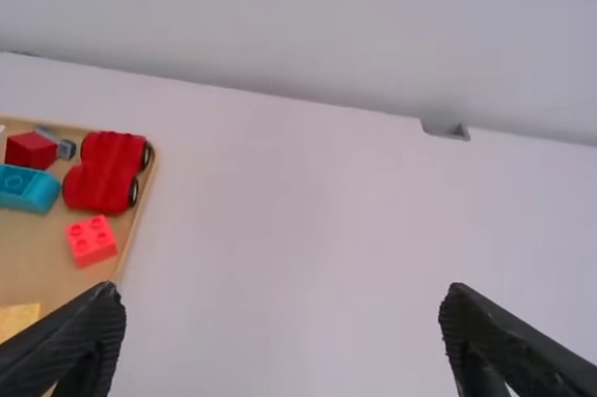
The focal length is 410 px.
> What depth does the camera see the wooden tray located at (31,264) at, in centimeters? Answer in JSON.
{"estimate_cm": 32.9}
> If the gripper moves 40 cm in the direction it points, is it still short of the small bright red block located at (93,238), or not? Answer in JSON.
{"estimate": false}
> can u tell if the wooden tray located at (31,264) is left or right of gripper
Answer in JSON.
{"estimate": "left"}
